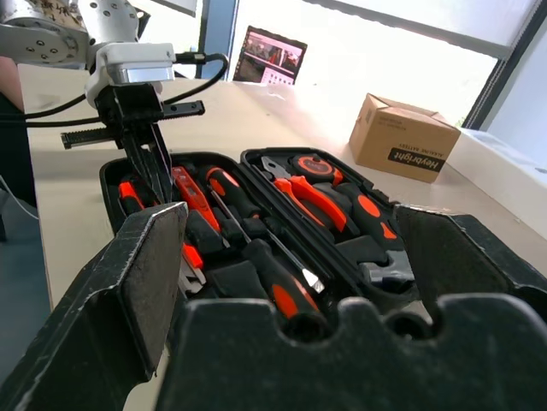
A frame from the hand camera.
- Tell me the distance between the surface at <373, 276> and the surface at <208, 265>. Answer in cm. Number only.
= 13.1
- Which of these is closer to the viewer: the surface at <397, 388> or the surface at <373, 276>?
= surface at <397, 388>
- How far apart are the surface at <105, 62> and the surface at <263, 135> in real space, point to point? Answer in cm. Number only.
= 32.6
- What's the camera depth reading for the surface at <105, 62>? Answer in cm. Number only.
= 24.5
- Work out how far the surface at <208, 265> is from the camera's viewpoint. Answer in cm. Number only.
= 25.3
